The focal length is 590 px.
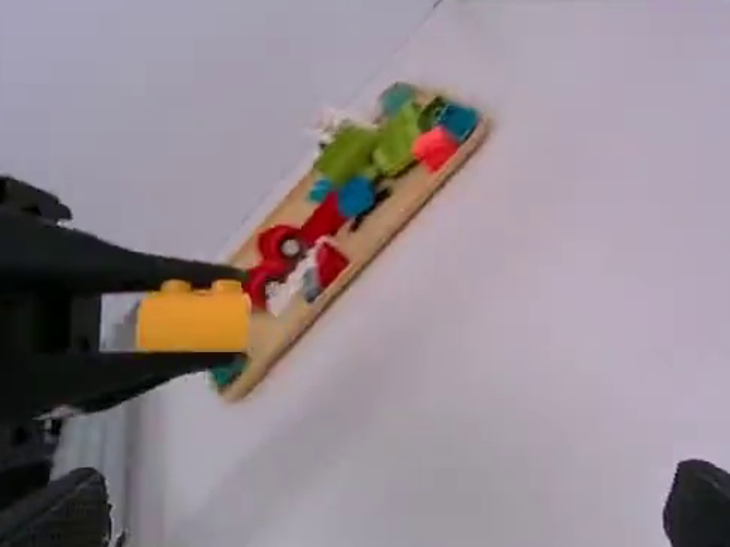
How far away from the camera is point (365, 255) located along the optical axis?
0.547 metres

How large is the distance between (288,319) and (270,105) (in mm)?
389

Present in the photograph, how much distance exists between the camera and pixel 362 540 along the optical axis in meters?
0.357

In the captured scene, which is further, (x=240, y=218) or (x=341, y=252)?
(x=240, y=218)

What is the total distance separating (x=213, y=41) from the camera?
0.789m

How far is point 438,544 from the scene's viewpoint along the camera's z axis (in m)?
0.316

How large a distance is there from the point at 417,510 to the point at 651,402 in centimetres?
14.6

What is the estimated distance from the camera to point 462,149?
53.1cm

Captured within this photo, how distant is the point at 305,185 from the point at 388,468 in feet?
1.566

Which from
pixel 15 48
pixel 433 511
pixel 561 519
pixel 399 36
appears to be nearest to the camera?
pixel 561 519

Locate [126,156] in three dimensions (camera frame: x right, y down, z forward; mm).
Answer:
(-324, -159, 812)

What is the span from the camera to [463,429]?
352 millimetres

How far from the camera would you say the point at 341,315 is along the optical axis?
53.3 cm

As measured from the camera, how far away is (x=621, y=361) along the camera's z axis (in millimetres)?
303

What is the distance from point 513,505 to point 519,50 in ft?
1.524

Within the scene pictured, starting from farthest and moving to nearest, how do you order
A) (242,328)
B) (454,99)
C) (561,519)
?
(454,99) > (561,519) > (242,328)

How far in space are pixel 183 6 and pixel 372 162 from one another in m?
0.358

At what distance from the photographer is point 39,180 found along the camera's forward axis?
0.791 metres

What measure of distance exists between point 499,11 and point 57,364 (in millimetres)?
658

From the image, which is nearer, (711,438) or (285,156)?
(711,438)

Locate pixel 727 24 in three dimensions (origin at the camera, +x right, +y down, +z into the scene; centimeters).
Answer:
(25.4, -17.4, 40.1)

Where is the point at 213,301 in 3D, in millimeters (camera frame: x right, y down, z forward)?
(-47, 9, 184)

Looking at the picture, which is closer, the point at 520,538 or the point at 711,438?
the point at 711,438
